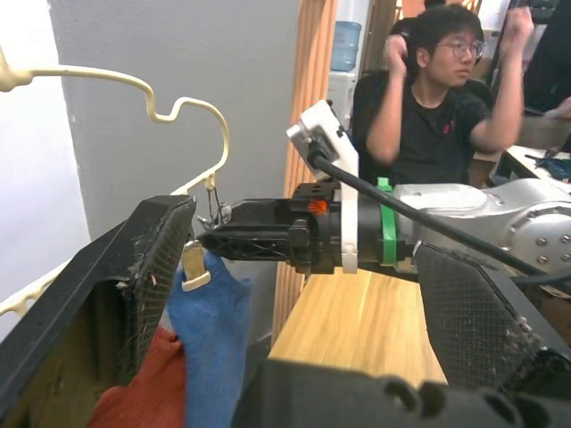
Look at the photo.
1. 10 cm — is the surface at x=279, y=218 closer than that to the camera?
nope
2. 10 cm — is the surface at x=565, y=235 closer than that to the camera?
nope
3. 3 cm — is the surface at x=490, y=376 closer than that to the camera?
nope
